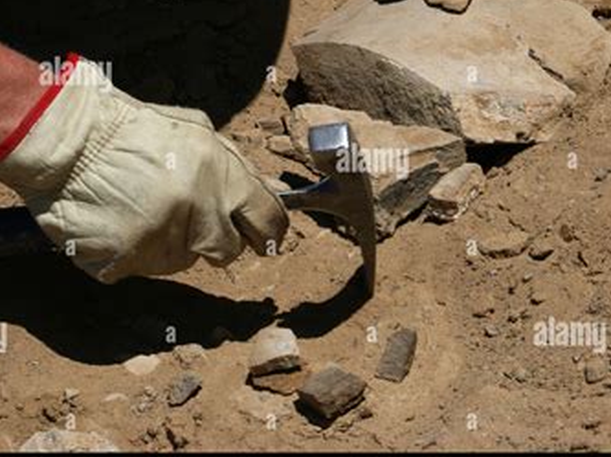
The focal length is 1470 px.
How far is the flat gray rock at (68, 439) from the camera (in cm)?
292.1
